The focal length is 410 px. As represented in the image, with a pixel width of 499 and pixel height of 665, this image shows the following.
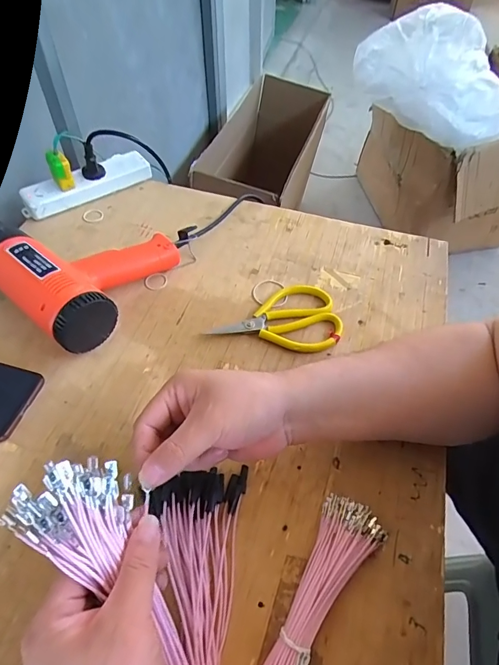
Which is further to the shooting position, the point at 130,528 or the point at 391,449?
the point at 391,449

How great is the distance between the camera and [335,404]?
1.115 feet

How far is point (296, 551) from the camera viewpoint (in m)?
0.35

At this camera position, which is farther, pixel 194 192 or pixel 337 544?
pixel 194 192

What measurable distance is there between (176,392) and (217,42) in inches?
48.29

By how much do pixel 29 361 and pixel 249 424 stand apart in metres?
0.29

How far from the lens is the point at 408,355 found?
0.38 meters

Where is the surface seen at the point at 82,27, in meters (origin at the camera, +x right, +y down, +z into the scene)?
(-0.285, -0.521, 0.701)

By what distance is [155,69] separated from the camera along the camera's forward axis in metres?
0.94

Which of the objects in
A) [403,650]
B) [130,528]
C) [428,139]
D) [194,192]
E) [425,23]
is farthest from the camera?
[428,139]

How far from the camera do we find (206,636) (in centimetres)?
30.5

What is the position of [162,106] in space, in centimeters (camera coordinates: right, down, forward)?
(-21.4, -55.5, 100.8)

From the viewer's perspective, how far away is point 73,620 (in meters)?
0.24

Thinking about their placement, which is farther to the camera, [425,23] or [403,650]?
[425,23]

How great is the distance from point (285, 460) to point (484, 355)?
20.8 cm

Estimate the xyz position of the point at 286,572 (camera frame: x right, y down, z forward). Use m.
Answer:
(0.031, 0.201, 0.344)

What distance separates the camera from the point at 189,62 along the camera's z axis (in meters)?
1.07

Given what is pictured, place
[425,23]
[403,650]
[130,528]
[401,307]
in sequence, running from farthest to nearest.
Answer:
1. [425,23]
2. [401,307]
3. [403,650]
4. [130,528]

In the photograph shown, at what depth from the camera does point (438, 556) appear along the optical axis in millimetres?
359

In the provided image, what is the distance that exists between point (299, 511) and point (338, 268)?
32.1 cm

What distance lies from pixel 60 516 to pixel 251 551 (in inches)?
6.86

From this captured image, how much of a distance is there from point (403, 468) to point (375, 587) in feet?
0.36

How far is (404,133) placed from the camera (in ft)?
4.11
